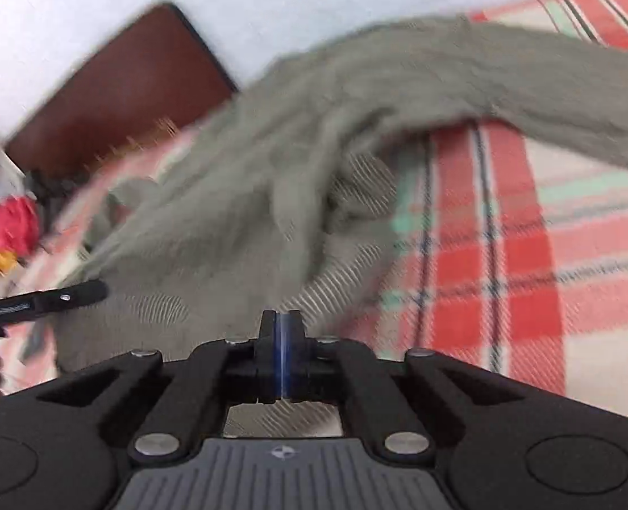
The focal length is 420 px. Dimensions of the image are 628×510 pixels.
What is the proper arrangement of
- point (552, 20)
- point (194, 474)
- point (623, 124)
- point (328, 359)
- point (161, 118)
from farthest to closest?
1. point (161, 118)
2. point (552, 20)
3. point (623, 124)
4. point (328, 359)
5. point (194, 474)

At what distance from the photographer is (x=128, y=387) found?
2.94 inches

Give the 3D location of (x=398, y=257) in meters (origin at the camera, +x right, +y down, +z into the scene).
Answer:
(0.064, 0.002, 0.317)

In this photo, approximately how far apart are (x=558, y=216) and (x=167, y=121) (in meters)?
0.76

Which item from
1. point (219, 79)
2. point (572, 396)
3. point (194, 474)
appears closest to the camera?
point (194, 474)

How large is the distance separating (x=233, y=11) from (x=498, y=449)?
2.326 ft

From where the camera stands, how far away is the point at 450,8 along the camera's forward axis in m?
0.52

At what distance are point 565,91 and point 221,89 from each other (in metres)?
0.59

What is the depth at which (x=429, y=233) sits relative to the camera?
316mm

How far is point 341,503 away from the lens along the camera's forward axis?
0.160 ft

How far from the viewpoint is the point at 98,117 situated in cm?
84.2

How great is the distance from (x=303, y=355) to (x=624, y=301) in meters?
0.21

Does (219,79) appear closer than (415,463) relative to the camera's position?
No

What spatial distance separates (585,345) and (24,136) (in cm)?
127.7

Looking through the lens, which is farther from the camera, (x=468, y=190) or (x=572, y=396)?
(x=468, y=190)

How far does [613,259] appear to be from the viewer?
0.720 feet

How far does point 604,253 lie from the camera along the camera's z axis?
0.23 meters

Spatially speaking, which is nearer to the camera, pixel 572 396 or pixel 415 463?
pixel 415 463

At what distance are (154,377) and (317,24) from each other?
642 mm

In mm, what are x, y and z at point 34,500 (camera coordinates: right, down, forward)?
(-35, 33, 40)

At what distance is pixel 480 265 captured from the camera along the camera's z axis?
0.903 feet

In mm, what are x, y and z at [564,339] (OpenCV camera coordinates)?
(144, 51, 212)

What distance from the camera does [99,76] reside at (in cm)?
74.6
